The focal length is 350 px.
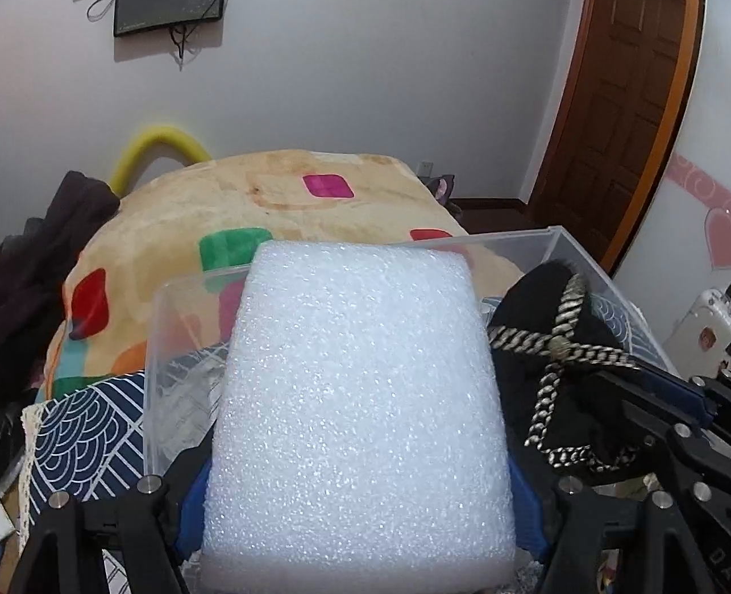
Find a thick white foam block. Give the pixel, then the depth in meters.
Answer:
[361,404], 0.085 meters

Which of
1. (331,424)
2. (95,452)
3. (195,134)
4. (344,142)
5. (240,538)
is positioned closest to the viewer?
(240,538)

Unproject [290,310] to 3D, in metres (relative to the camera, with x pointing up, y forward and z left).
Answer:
(-0.004, 0.101, 0.022)

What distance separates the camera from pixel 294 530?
6.3 cm

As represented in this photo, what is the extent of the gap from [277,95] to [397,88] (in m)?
0.537

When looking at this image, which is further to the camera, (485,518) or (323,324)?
(323,324)

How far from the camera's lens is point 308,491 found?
0.070m

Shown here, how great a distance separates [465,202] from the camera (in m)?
2.016

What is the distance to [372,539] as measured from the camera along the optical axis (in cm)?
6.4

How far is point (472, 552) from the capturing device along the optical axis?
0.063 meters

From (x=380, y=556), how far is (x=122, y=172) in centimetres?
150.6

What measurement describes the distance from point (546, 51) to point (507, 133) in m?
0.620

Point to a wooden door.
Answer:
[617,97]

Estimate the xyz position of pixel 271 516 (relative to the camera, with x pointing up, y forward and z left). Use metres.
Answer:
(-0.049, 0.065, 0.021)

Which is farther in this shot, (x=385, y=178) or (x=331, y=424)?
(x=385, y=178)

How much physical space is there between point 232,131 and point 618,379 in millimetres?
1450

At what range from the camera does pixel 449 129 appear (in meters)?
1.640

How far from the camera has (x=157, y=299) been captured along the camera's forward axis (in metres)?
0.144

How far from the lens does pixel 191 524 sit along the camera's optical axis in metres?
0.059

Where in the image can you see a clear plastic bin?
(152,353)
